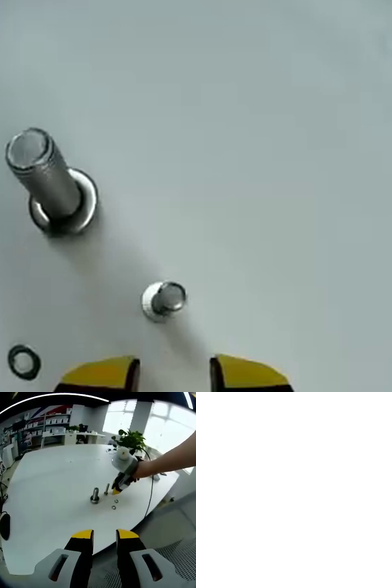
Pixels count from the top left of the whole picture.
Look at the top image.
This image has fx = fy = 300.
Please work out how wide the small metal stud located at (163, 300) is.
23mm.
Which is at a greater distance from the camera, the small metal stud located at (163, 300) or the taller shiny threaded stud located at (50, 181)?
The small metal stud.
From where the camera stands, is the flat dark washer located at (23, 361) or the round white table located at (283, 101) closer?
The flat dark washer.
